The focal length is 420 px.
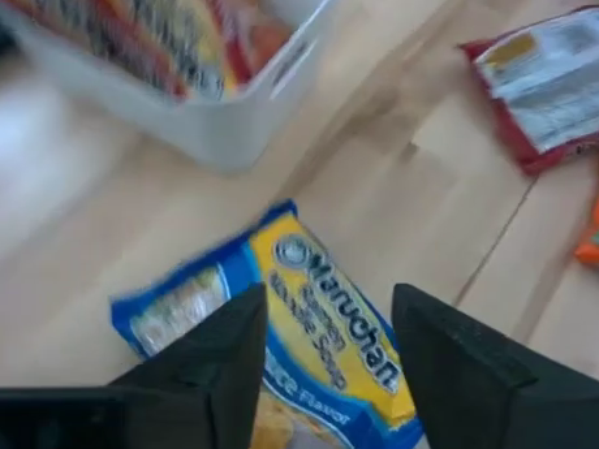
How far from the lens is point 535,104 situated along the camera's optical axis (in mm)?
300

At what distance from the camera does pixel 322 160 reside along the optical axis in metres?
0.290

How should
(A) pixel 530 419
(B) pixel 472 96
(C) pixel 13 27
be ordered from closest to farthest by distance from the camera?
(A) pixel 530 419 → (C) pixel 13 27 → (B) pixel 472 96

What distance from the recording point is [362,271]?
258mm

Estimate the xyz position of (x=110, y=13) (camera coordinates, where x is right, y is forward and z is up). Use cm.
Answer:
(-11.0, 24.1, 12.2)

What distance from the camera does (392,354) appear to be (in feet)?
0.702

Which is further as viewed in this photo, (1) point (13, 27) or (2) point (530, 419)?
(1) point (13, 27)

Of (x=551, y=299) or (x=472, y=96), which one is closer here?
(x=551, y=299)

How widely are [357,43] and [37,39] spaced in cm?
22.7

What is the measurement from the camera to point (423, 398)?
86 millimetres

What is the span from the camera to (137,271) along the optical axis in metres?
0.247

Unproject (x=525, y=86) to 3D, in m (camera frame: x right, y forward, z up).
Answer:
(0.162, 0.303, 0.099)

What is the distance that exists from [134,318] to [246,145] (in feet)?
0.389

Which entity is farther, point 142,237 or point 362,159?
point 362,159

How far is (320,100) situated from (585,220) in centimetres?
20.0

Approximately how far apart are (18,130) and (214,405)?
301mm

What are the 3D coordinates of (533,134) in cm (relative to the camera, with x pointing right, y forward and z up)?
(16.2, 29.3, 6.2)

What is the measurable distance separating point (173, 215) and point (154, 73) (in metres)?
0.088

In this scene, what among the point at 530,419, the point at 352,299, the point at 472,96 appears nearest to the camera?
the point at 530,419

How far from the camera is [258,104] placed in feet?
0.763

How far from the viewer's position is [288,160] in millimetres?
288

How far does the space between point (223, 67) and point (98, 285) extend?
0.154 meters

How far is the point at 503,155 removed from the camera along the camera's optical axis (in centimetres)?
30.4
